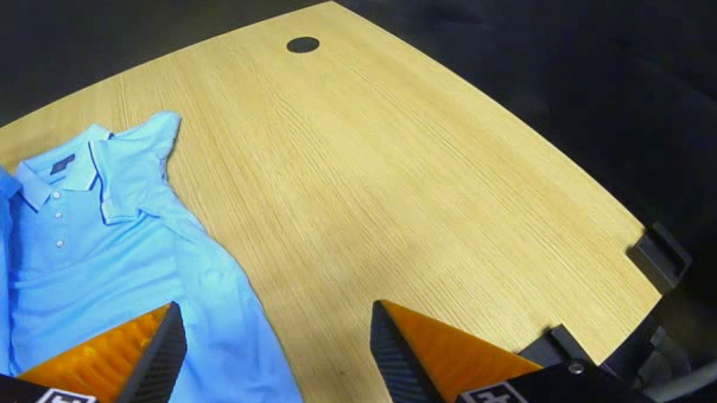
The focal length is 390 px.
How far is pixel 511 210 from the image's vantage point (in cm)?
34.3

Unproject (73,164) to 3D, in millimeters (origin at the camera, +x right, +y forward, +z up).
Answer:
(-361, 385, 43)

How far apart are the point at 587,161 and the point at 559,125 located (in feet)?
0.364

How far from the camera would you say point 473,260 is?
1.033ft

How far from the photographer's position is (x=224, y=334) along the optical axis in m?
0.268

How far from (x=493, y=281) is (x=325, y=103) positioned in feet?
0.995

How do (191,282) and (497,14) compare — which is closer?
(191,282)

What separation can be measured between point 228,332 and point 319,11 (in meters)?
0.632

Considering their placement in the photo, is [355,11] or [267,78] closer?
[267,78]

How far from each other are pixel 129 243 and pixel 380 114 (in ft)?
1.043

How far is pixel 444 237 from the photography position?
33.1 cm

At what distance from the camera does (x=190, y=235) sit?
319 millimetres

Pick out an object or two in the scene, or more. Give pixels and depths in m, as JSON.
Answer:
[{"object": "light blue polo shirt", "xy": [134, 269], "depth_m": 0.300}, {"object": "wooden tabletop", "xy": [406, 186], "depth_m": 0.368}]

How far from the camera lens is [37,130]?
0.440 m

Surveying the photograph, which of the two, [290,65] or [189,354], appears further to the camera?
[290,65]

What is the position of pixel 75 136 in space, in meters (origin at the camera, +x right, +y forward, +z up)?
(-0.393, 0.419, 0.093)

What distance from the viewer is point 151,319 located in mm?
121

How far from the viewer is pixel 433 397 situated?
8.9cm
